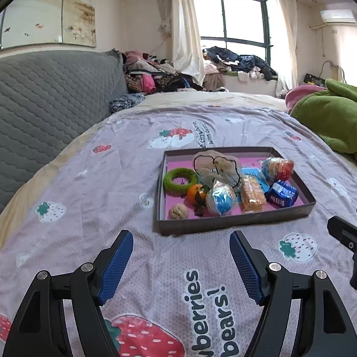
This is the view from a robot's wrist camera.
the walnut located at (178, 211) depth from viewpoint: 0.268 m
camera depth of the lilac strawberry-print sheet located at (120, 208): 0.307 m
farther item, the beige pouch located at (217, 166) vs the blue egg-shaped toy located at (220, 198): the beige pouch
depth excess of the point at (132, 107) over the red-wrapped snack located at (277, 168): 0.807 m
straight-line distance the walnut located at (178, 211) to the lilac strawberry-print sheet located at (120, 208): 0.117 m
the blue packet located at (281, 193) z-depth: 0.278 m
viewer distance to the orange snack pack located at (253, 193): 0.283 m
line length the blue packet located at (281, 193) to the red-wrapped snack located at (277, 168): 0.065 m
